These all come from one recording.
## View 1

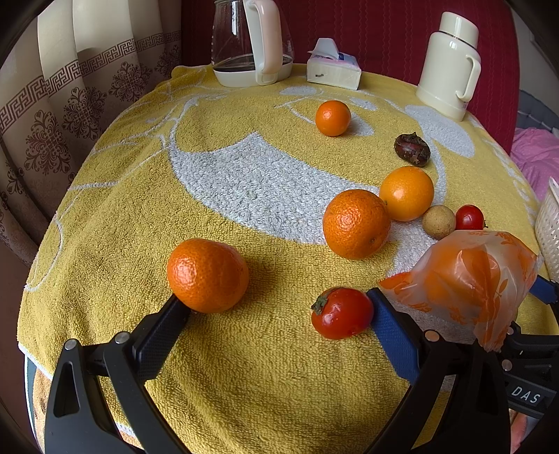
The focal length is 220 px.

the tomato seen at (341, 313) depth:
0.085 m
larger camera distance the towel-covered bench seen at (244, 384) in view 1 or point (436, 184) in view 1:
point (436, 184) in view 1
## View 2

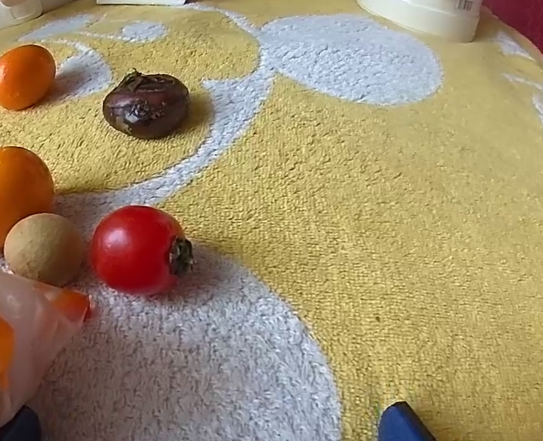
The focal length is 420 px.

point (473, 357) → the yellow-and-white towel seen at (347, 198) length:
0.080 m
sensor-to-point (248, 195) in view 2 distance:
0.170 m
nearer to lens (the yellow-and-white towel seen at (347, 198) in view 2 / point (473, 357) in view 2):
point (473, 357) in view 2
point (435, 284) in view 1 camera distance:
0.079 m
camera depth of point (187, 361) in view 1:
0.087 m
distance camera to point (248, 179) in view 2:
0.176 m
